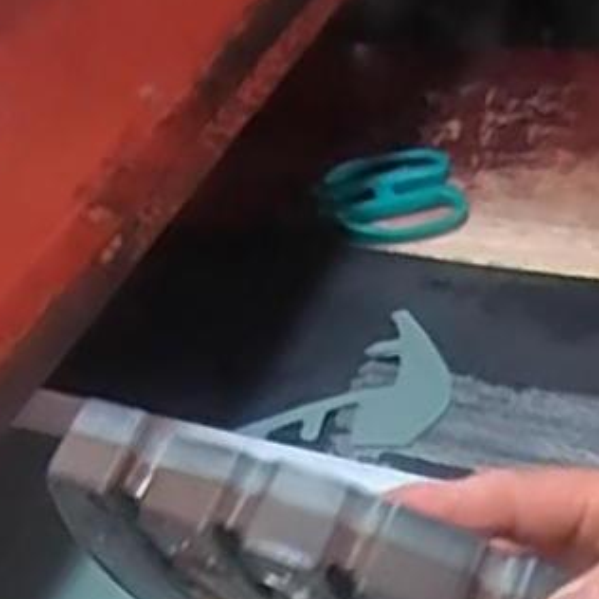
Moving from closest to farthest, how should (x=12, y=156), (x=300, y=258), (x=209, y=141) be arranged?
(x=12, y=156) → (x=209, y=141) → (x=300, y=258)

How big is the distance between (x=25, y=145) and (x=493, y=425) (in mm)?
235

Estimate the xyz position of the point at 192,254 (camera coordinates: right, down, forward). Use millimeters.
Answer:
(-55, -23, 648)

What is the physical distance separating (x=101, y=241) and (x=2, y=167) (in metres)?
0.06

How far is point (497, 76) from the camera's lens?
828 mm

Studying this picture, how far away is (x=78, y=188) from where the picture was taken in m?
0.51

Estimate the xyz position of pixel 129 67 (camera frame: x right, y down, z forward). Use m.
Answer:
(-0.073, -0.100, 0.542)

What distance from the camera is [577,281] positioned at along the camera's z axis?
2.098 ft

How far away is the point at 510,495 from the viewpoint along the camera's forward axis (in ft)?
1.02

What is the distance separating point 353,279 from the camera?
65.6cm

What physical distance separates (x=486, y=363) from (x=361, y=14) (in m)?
0.43

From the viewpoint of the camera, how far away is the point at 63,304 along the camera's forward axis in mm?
483

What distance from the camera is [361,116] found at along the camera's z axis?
81.2 centimetres

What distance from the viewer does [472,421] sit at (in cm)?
55.9

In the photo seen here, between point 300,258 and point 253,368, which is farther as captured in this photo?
point 300,258

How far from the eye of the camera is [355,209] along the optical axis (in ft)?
2.32

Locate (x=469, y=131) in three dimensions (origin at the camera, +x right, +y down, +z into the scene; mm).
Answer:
(103, -102, 770)

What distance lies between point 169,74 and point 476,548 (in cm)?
35.1

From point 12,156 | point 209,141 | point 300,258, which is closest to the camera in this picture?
point 12,156

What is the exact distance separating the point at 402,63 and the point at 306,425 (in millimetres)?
385

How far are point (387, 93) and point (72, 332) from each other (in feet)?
1.32

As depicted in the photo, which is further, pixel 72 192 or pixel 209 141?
pixel 209 141
